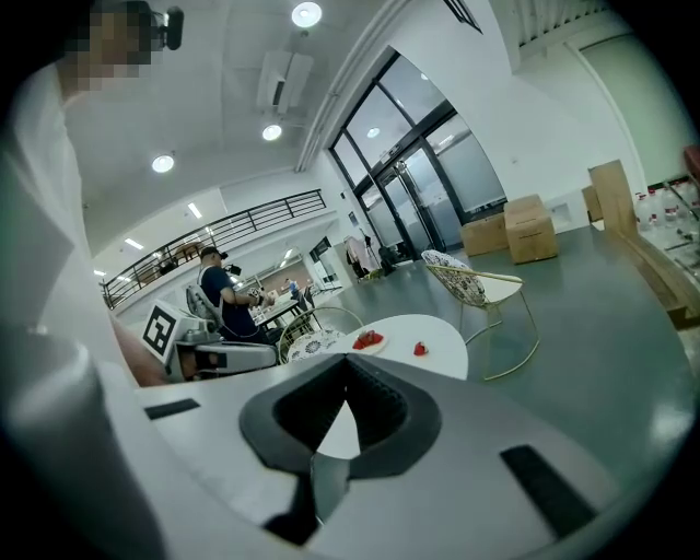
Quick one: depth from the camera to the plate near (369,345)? Roughly 0.51 m
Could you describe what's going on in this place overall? This is a wide fisheye view of a bright indoor space with white walls, a grey-green floor and a railed upper level. A dark gripper points toward a white table with some red items on it, and a person in a dark top and a cap is busy in the background. Patterned chairs with gold-coloured frames and some cardboard boxes are also around the room.
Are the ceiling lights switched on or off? Switched on
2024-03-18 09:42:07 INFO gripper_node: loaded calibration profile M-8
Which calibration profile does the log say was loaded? The log says calibration profile M-8 was loaded.
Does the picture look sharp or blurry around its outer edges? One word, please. Blurry
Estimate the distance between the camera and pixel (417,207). Roughly 3.57 m
